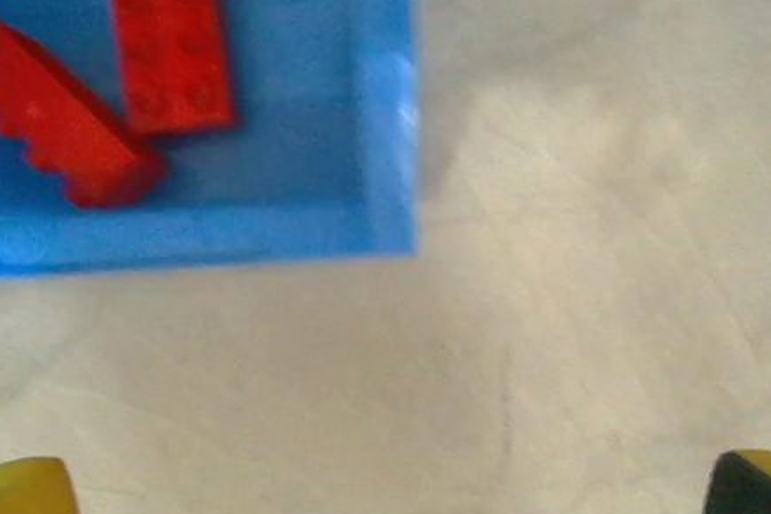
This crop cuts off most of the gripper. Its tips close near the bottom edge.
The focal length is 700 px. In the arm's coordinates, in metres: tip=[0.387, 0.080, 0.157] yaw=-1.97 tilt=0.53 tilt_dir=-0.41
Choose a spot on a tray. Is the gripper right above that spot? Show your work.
Tray: at (387, 70)
Going straight down, the gripper lands at: (390, 366)
Error right in the image ≈ 0.000 m
Error up in the image ≈ 0.069 m
Image right, in the arm's axes = (cos(yaw), sin(yaw)) = (cos(-1.97), sin(-1.97)) = (-0.389, -0.921)
Image up, in the arm's axes = (-sin(yaw), cos(yaw)) = (0.921, -0.389)
Move = error right · image right + error up · image up = 0.000 · (-0.389, -0.921) + 0.069 · (0.921, -0.389) = (0.064, -0.027) m
New position = tip + move = (0.387, 0.080) + (0.064, -0.027) = (0.451, 0.053) m
Length of the move = √(0.064² + (-0.027)²) = 0.069 m
Lined up (within 0.02 m)? 0.069 ≥ 0.02, so no
